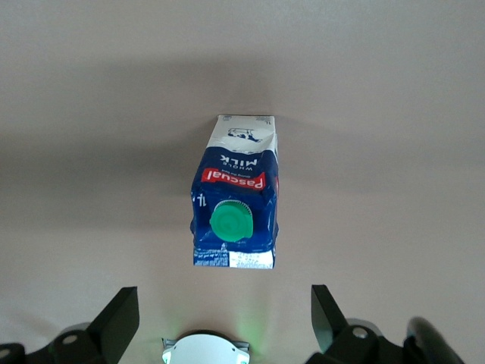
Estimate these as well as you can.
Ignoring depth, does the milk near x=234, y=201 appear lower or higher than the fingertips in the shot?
Higher.

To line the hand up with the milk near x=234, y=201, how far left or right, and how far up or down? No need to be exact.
Right: 0 centimetres, up: 4 centimetres.

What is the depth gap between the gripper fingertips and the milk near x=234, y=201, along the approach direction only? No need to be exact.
~7 centimetres.

